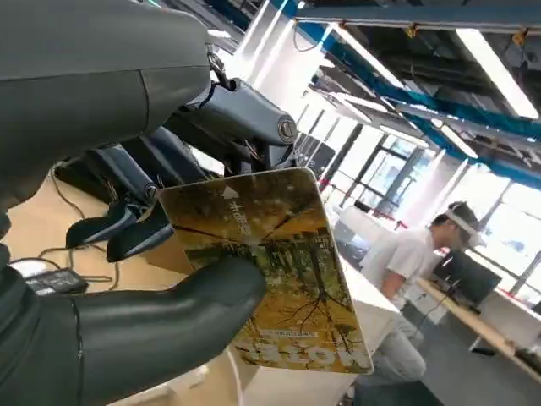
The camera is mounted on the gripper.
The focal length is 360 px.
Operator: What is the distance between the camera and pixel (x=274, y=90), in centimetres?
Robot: Maybe 374.9 cm.
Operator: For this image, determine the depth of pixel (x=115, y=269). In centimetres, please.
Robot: The camera is 76.1 cm from pixel (x=115, y=269).
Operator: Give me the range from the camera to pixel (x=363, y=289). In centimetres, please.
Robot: It's about 66.0 cm away.
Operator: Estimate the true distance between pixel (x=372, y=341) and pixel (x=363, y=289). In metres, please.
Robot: About 0.095 m.
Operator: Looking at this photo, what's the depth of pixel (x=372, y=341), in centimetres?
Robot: Roughly 65.7 cm from the viewpoint.
